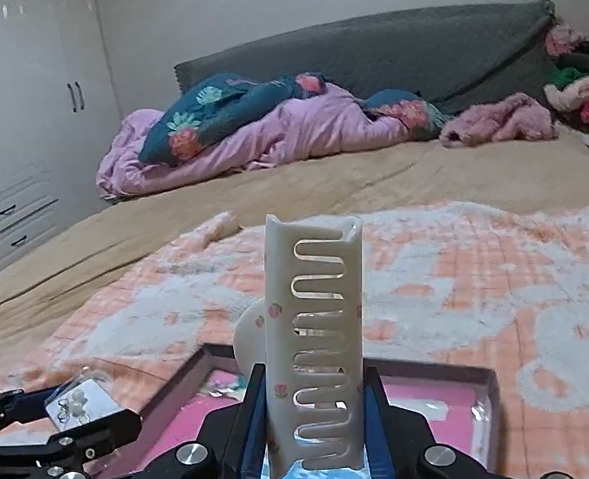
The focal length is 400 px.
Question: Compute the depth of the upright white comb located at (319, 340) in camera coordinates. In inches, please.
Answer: 4.3

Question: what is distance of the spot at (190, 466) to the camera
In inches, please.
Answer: 2.7

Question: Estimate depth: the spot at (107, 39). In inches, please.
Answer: 102.9

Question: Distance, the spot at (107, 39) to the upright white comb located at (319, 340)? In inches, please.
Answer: 130.8

